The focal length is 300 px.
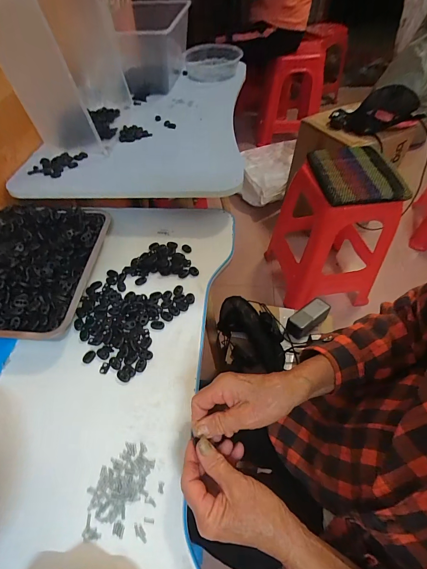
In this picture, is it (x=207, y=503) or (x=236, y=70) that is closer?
(x=207, y=503)

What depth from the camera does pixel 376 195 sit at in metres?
1.049

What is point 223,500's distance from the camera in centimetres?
25.7

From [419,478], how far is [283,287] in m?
1.251

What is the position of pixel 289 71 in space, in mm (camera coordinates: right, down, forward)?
(477, -1343, 2266)

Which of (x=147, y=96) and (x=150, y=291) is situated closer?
(x=150, y=291)

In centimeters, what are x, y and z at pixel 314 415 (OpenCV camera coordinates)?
(15.1, 20.2, 43.8)

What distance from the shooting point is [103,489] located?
30.5 centimetres

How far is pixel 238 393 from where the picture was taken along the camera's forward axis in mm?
305

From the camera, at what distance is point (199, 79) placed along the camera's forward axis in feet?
3.392

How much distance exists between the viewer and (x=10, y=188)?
61.2 cm

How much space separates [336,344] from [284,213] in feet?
4.091

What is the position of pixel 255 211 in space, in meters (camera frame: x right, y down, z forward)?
(0.225, -0.380, 1.805)

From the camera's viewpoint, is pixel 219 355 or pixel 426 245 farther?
pixel 426 245

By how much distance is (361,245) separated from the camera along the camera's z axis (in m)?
1.262

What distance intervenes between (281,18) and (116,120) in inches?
66.45

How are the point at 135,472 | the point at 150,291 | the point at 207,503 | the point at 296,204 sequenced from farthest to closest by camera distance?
the point at 296,204, the point at 150,291, the point at 135,472, the point at 207,503

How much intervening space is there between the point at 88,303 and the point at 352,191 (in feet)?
3.051

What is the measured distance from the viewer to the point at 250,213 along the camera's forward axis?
1.767 m

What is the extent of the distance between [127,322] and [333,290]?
3.303 feet

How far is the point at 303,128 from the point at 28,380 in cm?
146.6

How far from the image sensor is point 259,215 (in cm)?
184.2

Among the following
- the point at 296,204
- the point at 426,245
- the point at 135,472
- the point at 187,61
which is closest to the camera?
the point at 135,472
